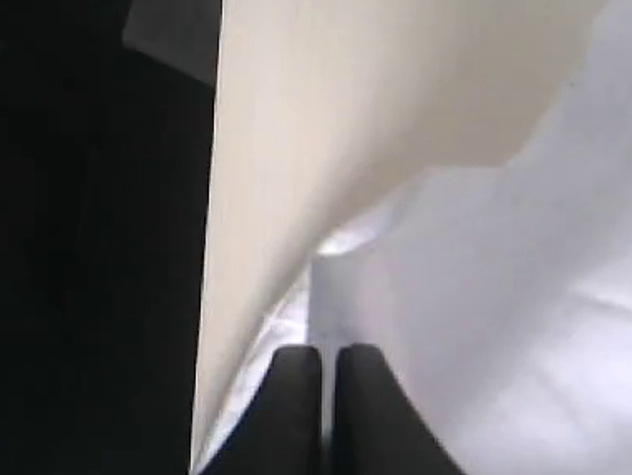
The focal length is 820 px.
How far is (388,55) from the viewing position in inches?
11.68

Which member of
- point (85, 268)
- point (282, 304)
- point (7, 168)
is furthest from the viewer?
point (85, 268)

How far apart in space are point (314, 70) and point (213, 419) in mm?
129

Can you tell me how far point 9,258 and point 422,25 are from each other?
8.67 inches

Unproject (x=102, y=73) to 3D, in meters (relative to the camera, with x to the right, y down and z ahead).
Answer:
(-0.138, -0.106, 0.526)

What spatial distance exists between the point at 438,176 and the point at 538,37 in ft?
0.23

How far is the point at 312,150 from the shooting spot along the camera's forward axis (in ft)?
0.96

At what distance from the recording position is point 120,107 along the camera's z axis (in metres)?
0.53

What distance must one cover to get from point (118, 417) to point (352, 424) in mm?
435

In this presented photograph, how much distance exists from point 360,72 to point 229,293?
3.66 inches

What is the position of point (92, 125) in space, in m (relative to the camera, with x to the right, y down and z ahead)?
(-0.140, -0.070, 0.512)

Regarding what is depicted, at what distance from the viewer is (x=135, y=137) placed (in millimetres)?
531

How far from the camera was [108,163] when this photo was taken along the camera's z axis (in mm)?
516

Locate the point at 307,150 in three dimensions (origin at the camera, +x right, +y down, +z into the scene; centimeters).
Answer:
(-0.3, -3.1, 29.3)

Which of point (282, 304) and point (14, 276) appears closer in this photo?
point (282, 304)

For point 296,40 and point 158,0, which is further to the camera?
point 158,0

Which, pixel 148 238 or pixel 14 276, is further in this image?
pixel 148 238

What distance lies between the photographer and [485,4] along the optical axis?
29.5cm

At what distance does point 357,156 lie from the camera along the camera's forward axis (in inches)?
11.37

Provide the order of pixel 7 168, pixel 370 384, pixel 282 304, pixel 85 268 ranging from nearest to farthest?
pixel 370 384, pixel 282 304, pixel 7 168, pixel 85 268

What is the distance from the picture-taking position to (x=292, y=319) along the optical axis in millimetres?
279

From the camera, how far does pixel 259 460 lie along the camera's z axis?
8.6 cm
